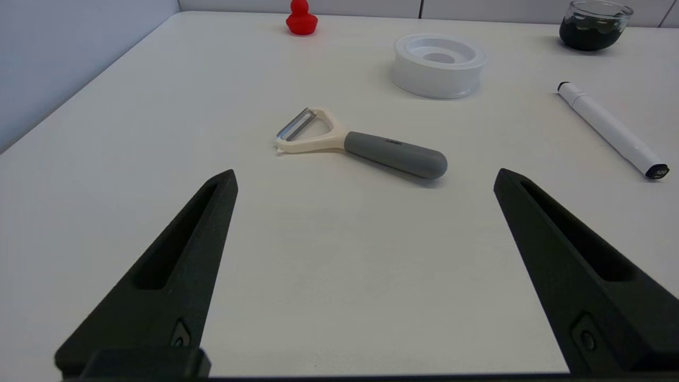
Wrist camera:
line length the black marker at column 609, row 127 to pixel column 446, row 211 (cm): 20.2
the peeler at column 395, row 153 depth (from camera) (cm): 27.2
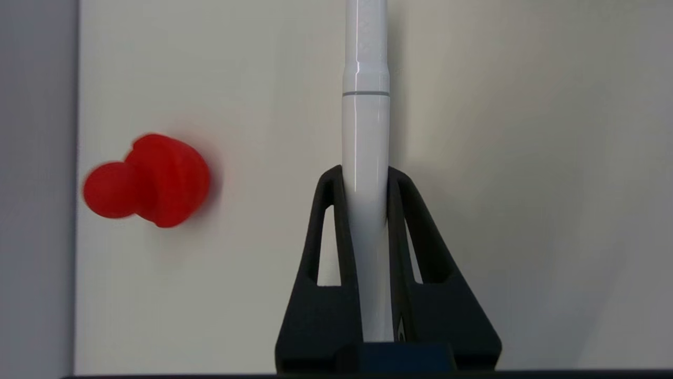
line length pixel column 503, row 350 to the white barrel at column 366, row 158 (cm): 10.6
pixel column 280, row 65 depth (from camera) (cm): 16.0
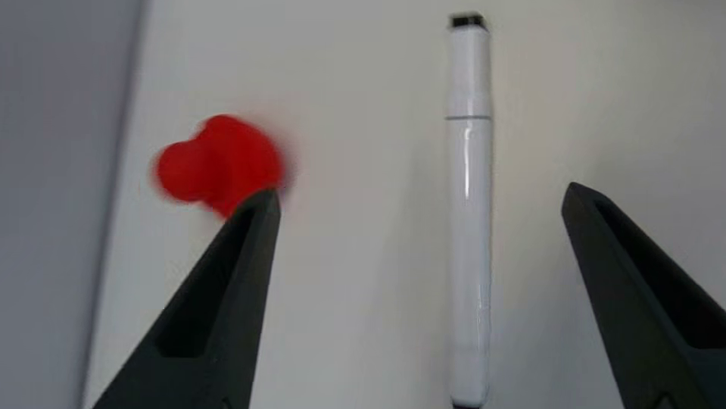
line length the black marker at column 469, row 210 to pixel column 493, row 373 (cm): 7.1
the black marker at column 469, row 210 depth (from camera) (cm): 20.2
